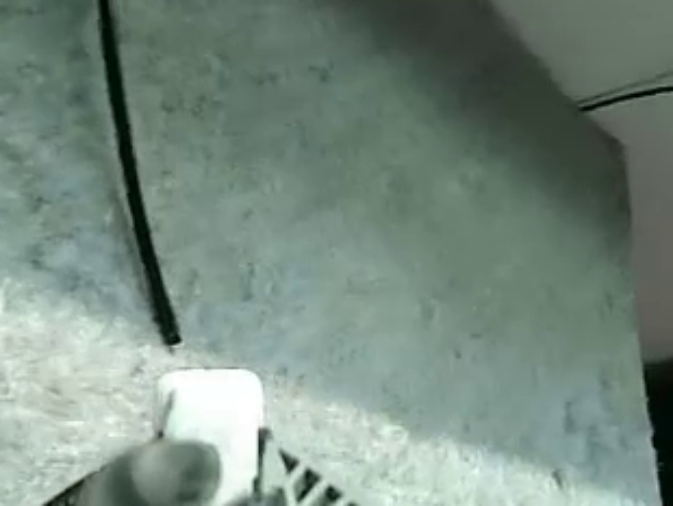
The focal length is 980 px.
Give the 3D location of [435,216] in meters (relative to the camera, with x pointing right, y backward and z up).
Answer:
(0.046, -0.466, 0.017)

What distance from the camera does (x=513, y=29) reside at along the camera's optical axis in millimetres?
595

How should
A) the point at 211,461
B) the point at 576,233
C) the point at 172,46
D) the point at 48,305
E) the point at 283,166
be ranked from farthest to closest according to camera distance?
the point at 576,233 → the point at 283,166 → the point at 172,46 → the point at 48,305 → the point at 211,461

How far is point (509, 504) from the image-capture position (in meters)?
0.447

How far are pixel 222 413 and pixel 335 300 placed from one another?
0.820ft

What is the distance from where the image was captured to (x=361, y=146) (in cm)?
42.1

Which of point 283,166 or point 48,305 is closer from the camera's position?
point 48,305

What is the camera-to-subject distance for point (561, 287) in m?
0.583

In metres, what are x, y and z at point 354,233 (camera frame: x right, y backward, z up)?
(0.007, -0.396, 0.008)

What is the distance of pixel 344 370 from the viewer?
36.2cm

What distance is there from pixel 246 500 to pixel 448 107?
0.415m

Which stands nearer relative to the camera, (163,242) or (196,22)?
(163,242)

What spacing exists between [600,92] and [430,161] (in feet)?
0.702

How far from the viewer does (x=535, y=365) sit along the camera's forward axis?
0.519m

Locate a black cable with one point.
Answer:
[124, 122]

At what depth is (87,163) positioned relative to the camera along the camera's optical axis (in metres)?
0.276

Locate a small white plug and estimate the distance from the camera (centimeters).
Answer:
(211,405), 12.0 centimeters

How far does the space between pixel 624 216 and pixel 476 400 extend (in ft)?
1.075

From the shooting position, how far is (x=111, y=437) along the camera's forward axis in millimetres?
254
